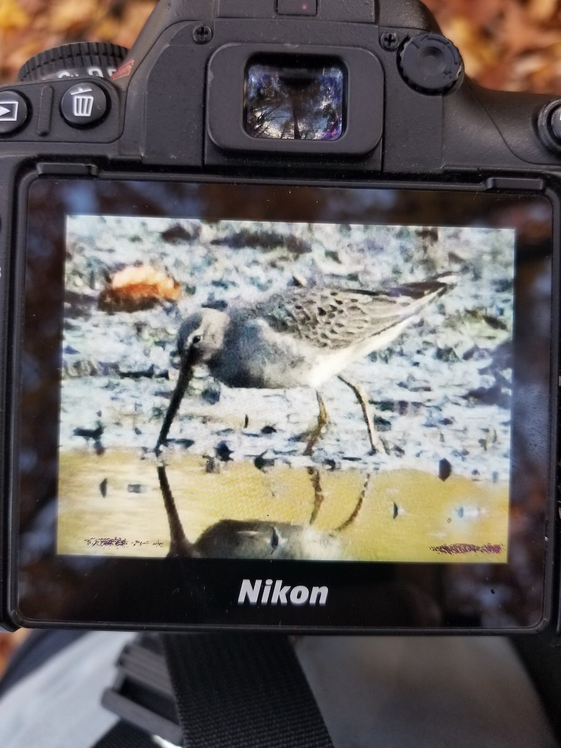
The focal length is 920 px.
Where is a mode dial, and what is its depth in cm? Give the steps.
Location: (74, 62)
Opposite edges: (19, 70), (128, 53)
Apparent size = sqrt((128 - 19)**2 + (70 - 53)**2) = 110 px
Real size ~ 1.7 cm
Distance from the camera = focal length * real size / apparent size = 920 * 1.7 / 110 = 14.2 cm
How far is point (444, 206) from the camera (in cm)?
12.8
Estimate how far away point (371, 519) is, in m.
0.129
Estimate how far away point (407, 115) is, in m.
0.127
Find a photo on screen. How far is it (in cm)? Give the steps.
Location: (285, 390)
Opposite edges: (64, 383), (509, 397)
Apparent size = sqrt((509 - 64)**2 + (397 - 383)**2) = 445 px
Real size ~ 6.2 cm
Distance from the camera = focal length * real size / apparent size = 920 * 6.2 / 445 = 12.8 cm
